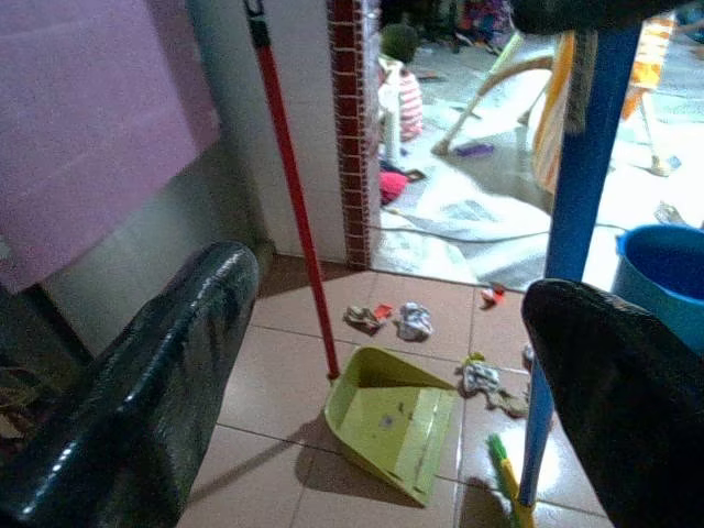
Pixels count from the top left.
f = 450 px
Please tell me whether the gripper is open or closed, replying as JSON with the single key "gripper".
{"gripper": "open"}
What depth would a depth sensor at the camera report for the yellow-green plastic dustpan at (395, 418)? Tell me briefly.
Depth: 984 mm.
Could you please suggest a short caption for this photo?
Dustpan and litter by a doorway
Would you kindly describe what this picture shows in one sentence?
A yellow-green dustpan with a red handle sits on a tiled floor among crumpled scraps, with a blue pole and a blue bucket to the right and a bright area beyond a doorway where someone in a striped top can be seen.
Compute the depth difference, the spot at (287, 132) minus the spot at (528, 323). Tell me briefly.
Roughly 516 mm farther from the camera.
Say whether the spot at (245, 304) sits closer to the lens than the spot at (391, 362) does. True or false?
True.
